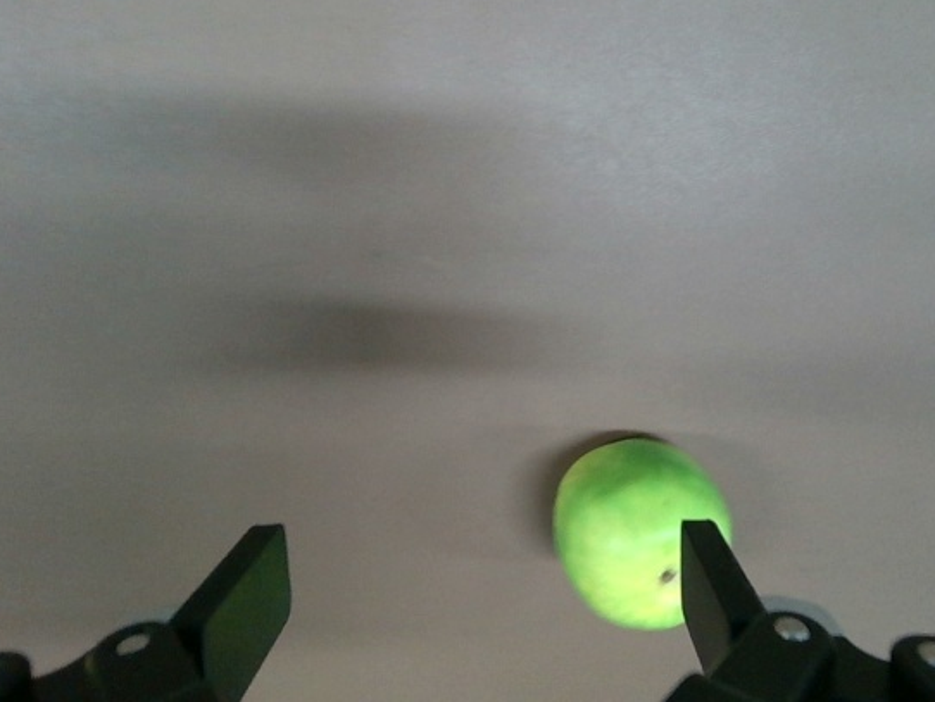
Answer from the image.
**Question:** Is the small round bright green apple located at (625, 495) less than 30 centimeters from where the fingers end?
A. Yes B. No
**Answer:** A. Yes

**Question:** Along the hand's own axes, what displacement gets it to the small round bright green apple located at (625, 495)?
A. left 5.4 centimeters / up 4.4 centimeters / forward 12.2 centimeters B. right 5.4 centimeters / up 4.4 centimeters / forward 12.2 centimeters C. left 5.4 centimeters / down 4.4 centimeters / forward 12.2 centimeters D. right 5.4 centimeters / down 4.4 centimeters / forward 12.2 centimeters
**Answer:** D. right 5.4 centimeters / down 4.4 centimeters / forward 12.2 centimeters

